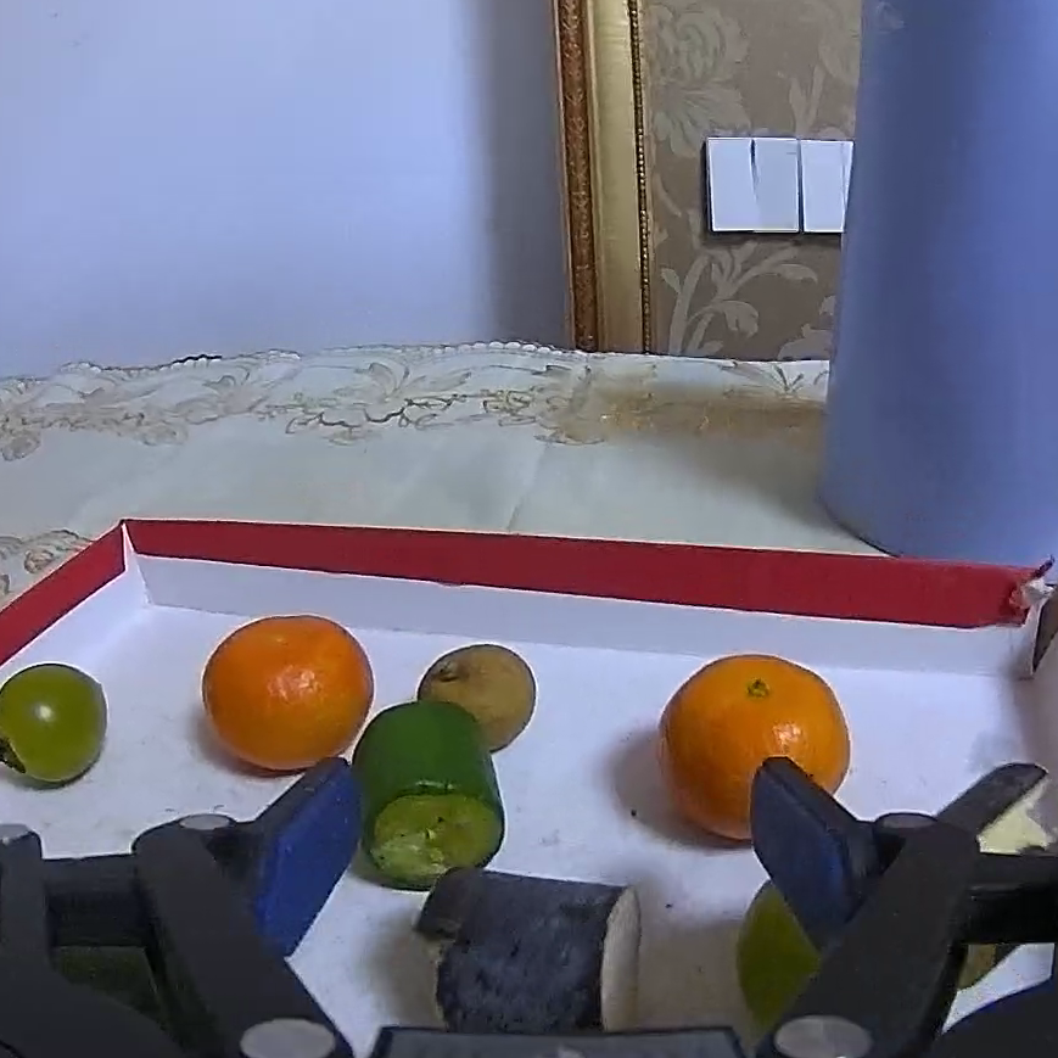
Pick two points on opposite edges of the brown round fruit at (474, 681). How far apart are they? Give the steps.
Physical span ≈ 2.8 cm
Edges: (441, 656), (529, 722)
Span in pixels = √((529 - 441)² + (722 - 656)²) = 110 px
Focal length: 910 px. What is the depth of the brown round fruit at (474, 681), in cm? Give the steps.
Depth = focal length · physical span / span in pixels = 910 · 2.8 / 110 = 23.2 cm
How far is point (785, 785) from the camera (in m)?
0.12
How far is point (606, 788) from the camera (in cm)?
22.4
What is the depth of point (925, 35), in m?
0.26
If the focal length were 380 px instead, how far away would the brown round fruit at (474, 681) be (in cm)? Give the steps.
Depth = focal length · physical span / span in pixels = 380 · 2.8 / 110 = 9.7 cm
